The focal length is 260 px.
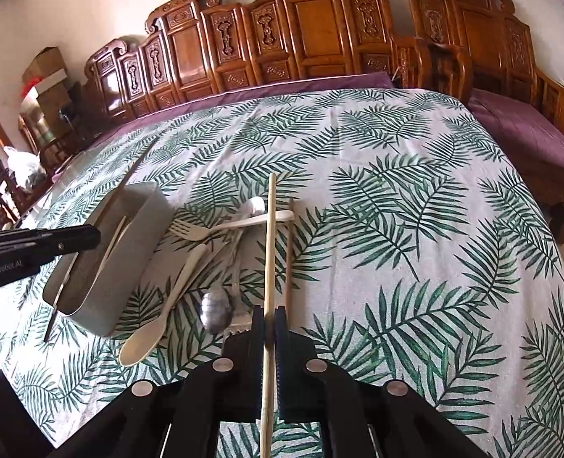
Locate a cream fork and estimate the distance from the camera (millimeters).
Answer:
[203,232], 299 millimeters

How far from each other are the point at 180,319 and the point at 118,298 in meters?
0.085

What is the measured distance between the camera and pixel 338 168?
337 mm

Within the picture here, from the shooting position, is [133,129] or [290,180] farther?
[133,129]

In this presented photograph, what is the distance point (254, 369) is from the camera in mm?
77

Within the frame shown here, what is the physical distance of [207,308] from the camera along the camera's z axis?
0.213 metres

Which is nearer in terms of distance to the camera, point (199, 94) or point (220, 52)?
point (220, 52)

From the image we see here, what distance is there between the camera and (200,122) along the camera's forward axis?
23.61 inches

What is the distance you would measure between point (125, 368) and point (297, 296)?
0.187 m

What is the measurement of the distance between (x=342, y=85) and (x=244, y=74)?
537 millimetres

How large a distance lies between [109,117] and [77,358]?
1.915 meters

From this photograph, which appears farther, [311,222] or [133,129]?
[133,129]

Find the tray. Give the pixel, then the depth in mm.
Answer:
[136, 253], 268 mm

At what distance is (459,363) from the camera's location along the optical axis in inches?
5.75

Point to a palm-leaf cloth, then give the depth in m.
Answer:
(417,240), 0.234 m

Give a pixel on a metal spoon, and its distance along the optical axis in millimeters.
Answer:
(218, 306), 216 millimeters

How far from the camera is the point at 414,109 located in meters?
0.446

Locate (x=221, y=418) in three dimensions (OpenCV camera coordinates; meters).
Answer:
(-0.017, 0.056, 0.060)

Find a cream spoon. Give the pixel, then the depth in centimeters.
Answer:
[153,333], 21.0 centimeters

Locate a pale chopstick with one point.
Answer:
[270,228]

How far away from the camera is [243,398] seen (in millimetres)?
65

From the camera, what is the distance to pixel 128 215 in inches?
14.26

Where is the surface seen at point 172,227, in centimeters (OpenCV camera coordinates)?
(-14.5, -0.4, 32.4)
